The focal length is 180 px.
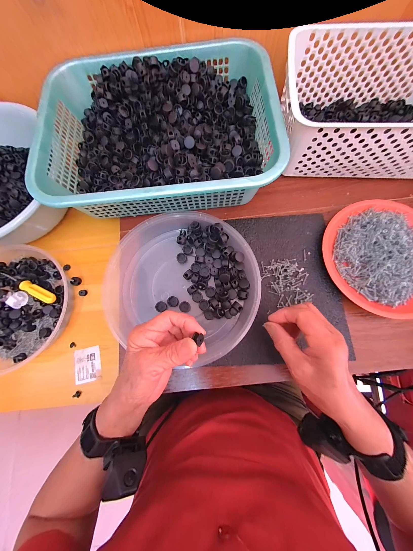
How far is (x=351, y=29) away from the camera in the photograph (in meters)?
0.286

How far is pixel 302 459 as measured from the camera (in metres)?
0.253

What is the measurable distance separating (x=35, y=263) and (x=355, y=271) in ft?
1.959

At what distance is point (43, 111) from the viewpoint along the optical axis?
29.9cm

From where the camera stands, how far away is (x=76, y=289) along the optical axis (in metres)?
0.357

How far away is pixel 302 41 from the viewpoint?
300 mm

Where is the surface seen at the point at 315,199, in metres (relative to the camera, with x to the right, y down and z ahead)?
(0.211, -0.147, 0.346)

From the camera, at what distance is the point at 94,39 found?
0.998 feet

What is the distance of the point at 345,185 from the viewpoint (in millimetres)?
348

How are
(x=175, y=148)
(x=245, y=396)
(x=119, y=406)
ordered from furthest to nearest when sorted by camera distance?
(x=245, y=396)
(x=175, y=148)
(x=119, y=406)

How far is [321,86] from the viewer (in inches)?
13.85

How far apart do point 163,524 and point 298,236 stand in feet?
1.331

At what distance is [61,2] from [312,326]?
0.575 metres

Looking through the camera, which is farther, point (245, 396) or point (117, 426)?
point (245, 396)

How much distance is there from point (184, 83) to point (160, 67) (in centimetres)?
4.6

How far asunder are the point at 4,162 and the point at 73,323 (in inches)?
15.26

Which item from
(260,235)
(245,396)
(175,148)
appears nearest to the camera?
(175,148)

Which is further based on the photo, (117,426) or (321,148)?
(321,148)

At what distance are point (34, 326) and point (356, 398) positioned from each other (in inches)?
19.78

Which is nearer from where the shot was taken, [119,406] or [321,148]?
[119,406]

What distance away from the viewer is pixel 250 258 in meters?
0.280

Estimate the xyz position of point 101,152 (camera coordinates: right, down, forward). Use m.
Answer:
(-0.189, -0.222, 0.322)

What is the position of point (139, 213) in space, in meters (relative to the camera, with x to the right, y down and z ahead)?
(-0.125, -0.117, 0.335)
